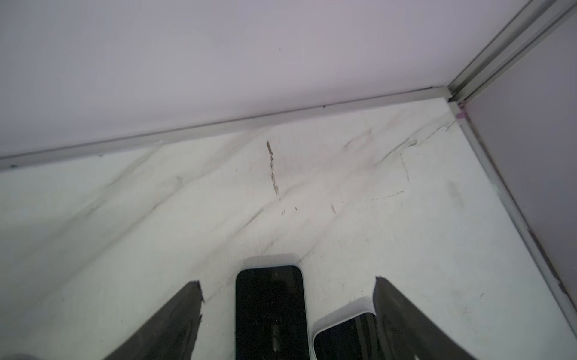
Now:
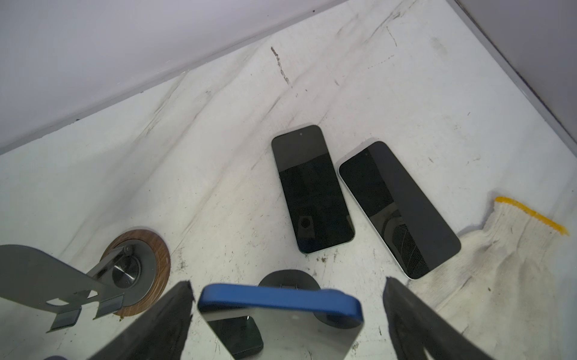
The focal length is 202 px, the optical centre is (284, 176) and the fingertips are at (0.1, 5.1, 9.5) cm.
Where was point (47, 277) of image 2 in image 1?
out of view
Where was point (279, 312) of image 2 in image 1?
out of view
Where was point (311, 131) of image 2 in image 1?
[289, 273]
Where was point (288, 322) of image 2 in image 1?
out of view
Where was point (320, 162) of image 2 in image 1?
[292, 319]
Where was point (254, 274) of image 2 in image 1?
out of view
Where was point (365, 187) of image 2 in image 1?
out of view
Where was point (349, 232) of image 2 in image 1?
out of view
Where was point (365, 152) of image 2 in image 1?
[351, 324]
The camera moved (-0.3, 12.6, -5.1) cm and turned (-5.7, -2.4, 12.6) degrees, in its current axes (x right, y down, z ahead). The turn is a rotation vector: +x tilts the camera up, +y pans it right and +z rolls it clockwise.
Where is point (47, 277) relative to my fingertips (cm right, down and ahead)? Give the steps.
Match in image 1: out of view, so can't triangulate
Depth by eye: about 15.8 cm
Right of the camera: about -18.6 cm
Down from the camera: about 7.5 cm
Offset = (right, down, depth) - fingertips = (-18.6, 7.5, 15.8) - (0.1, 5.1, 9.5) = (-18.7, 2.4, 6.3) cm
Is that point where the fingertips would close? no
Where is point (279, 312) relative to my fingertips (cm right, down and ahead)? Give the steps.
Match in image 1: out of view, so can't triangulate
Depth by eye: about 8.0 cm
Right of the camera: about -0.2 cm
Down from the camera: about 5.0 cm
Offset = (right, down, depth) - fingertips = (-0.2, 5.0, 8.0) - (0.1, 5.1, 9.5) = (-0.3, -0.1, -1.5) cm
Is that point where the fingertips would close? yes
